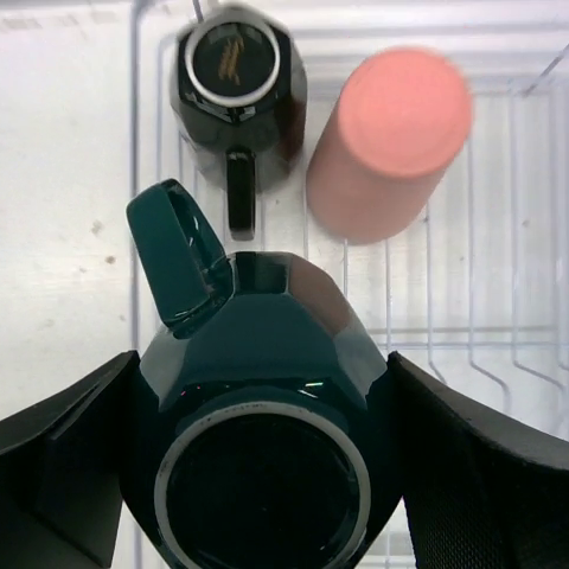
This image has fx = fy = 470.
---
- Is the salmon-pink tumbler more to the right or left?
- right
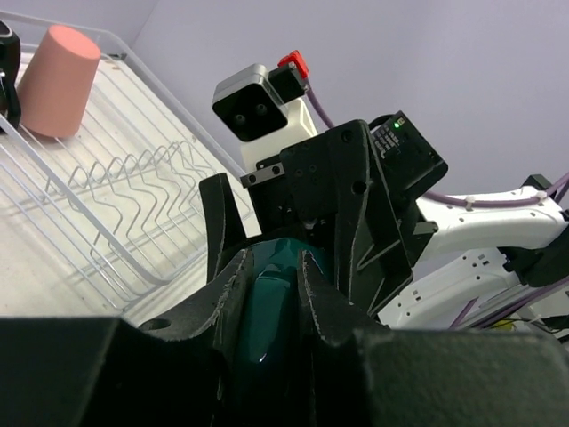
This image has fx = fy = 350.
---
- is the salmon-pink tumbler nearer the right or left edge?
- left
